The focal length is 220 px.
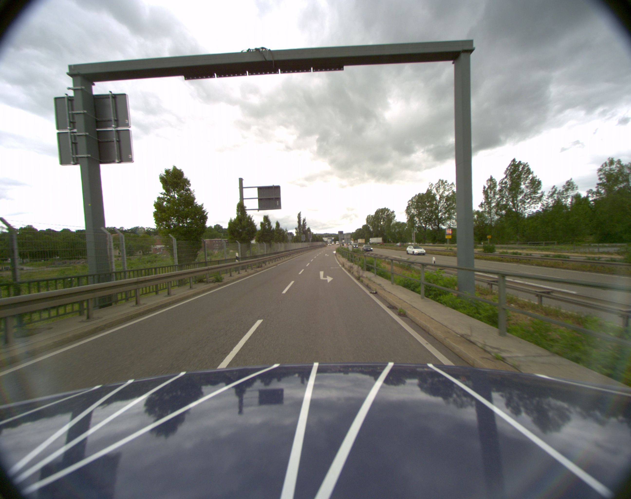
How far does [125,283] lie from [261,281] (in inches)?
236

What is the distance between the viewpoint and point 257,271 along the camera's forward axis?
16.2 metres

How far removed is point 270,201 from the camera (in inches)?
907

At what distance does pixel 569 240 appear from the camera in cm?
4587

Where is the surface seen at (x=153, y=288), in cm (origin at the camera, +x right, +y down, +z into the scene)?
(-507, 112, 686)

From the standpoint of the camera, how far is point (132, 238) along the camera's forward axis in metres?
7.49

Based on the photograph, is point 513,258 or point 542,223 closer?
point 513,258

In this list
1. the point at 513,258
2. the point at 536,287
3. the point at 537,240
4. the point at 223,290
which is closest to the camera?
the point at 223,290

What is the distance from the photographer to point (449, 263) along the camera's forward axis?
23.3 m

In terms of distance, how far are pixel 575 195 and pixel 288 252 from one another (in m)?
56.1

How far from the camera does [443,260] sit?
2670 centimetres

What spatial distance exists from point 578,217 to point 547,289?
54.0 m

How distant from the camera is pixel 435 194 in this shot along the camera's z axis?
251 feet

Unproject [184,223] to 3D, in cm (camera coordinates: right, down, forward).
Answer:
(-625, -134, 1046)

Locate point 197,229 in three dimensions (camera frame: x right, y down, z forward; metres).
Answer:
(-6.01, -1.15, 11.16)

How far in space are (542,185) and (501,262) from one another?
139ft

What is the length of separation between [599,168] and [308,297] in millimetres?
60533

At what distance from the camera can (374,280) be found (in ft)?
35.2

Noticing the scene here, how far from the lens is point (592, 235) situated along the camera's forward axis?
39.2 m

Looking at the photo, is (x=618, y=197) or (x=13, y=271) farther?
(x=618, y=197)

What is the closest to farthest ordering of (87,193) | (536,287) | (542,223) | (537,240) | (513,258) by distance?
(87,193), (536,287), (513,258), (542,223), (537,240)

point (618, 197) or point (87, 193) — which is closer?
point (87, 193)

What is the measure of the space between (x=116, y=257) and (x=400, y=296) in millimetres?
9015
